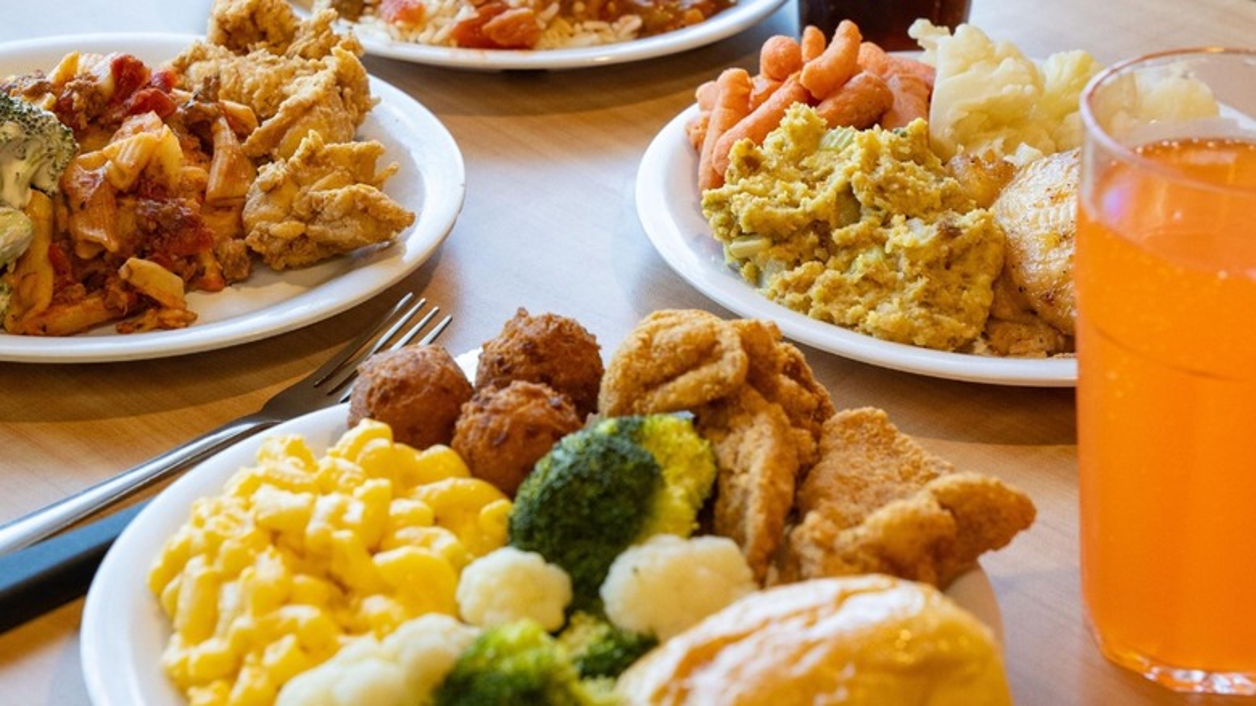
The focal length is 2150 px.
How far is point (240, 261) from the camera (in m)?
0.696
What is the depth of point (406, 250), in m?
0.695
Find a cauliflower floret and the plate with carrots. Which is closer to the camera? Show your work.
Cauliflower floret: pixel (673, 582), depth ≈ 49.3 cm
Plate with carrots: pixel (759, 116), depth ≈ 74.1 cm
Depths: 49.3 < 74.1
Closer: cauliflower floret
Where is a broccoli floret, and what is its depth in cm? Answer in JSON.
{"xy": [611, 495], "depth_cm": 51.2}
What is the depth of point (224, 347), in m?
0.662
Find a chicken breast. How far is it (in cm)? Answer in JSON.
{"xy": [1042, 236], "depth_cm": 65.7}
